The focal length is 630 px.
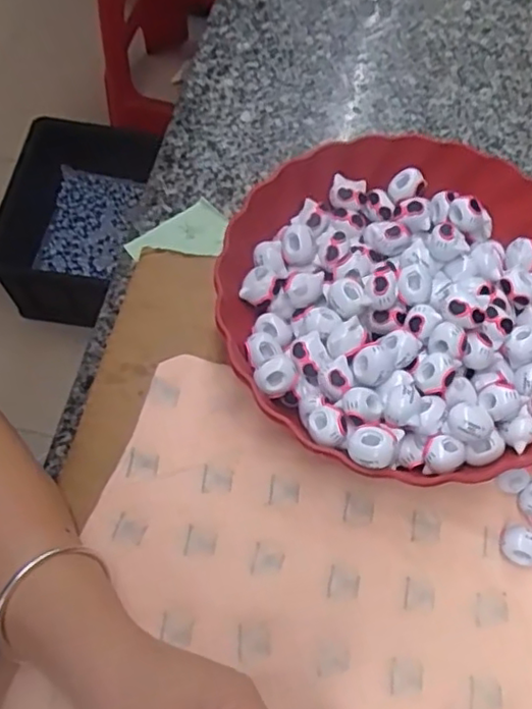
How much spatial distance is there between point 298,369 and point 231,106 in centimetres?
25.6

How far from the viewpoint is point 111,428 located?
393 mm

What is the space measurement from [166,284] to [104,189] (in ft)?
3.14

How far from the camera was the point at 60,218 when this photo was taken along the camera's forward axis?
1.32 metres

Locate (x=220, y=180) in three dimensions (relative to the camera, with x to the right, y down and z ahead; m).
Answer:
(-0.032, -0.126, 0.491)

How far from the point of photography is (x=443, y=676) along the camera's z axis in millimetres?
322

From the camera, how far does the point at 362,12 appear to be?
1.884ft

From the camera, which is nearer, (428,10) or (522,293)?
(522,293)

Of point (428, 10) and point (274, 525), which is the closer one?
point (274, 525)

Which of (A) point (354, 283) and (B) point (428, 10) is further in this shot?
(B) point (428, 10)

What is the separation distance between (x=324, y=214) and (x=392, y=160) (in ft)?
0.20

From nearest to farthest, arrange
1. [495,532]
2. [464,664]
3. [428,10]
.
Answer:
[464,664]
[495,532]
[428,10]

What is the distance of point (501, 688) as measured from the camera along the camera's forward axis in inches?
12.61

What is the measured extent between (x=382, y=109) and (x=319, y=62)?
7.0cm

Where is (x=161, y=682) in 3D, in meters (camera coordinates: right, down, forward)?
(-0.045, 0.143, 0.259)

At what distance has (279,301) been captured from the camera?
1.330 ft

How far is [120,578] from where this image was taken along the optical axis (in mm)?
352

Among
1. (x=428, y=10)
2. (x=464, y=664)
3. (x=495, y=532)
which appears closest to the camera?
(x=464, y=664)

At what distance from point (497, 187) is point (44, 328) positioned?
1119mm

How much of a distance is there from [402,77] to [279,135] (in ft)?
0.40

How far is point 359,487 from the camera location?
0.37 meters

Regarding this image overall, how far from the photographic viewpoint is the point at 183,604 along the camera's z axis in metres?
0.34

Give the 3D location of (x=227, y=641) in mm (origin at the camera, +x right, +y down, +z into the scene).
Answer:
(-21, 161, 334)
